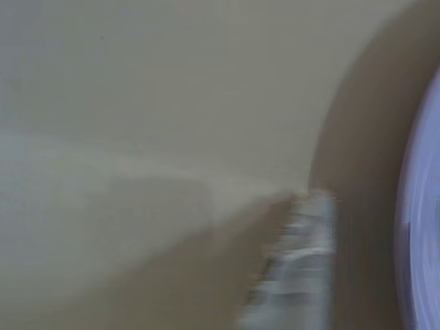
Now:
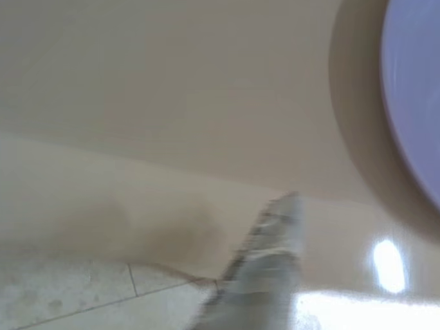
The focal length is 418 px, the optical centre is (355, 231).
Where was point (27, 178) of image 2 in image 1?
out of view
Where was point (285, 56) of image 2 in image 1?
[222, 229]
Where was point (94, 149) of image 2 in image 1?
out of view
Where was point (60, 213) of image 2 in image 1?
out of view
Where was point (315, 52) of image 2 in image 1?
[278, 211]
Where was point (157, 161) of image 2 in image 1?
out of view
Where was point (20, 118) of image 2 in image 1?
out of view
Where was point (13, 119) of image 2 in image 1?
out of view
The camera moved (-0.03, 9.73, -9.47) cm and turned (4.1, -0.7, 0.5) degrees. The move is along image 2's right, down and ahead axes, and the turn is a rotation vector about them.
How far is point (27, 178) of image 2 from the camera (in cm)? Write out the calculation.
Match in image 1: out of view, so can't triangulate
Estimated depth ≈ 16.5 cm
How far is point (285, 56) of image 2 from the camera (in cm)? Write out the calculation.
Match in image 1: (222, 229)
Lens distortion: small
Without the rotation = (222, 229) rotated by (-4.1, 0.7, -0.5) degrees = (227, 260)
Parallax in y = 260 - 56 = 204 px
Pixels from centre = 260 - 231 = 29 px
Depth = (focal length × move down - pixels from centre × move ahead) / parallax = (418 × 9.73 - 29 × (-9.47)) / 204 = (4067.14 - (-274.63)) / 204 = 4341.77 / 204 = 21.3 cm
